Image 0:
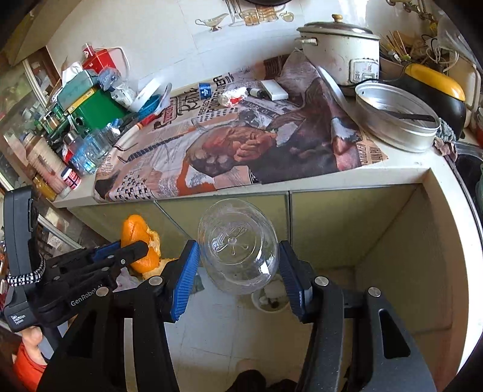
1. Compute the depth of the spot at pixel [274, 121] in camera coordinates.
~15.4 inches.
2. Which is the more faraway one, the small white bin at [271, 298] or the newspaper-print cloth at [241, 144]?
The small white bin.
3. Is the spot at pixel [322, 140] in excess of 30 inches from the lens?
No.
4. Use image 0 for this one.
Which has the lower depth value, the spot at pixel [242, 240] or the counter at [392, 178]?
The spot at pixel [242, 240].
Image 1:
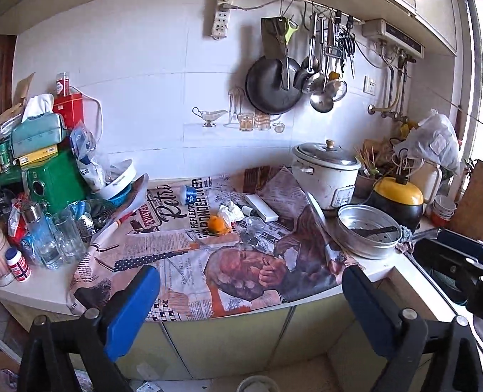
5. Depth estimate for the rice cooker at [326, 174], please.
~25.1 inches.
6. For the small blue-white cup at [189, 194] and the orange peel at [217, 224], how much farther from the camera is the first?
~5.0 inches.
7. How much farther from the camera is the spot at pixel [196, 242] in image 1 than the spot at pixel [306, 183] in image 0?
10.7 inches.
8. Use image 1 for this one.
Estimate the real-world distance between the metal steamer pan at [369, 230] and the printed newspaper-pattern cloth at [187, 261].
~21.8 inches.
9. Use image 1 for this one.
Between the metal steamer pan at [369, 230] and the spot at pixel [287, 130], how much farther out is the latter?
~9.9 inches.
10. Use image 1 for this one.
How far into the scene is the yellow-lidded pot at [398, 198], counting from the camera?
~24.6 inches.
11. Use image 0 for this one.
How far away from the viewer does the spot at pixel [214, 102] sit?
~21.9 inches.
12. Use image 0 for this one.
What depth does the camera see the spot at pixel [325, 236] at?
~19.6 inches.
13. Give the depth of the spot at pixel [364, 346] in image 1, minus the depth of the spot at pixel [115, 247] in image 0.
16.6 inches.
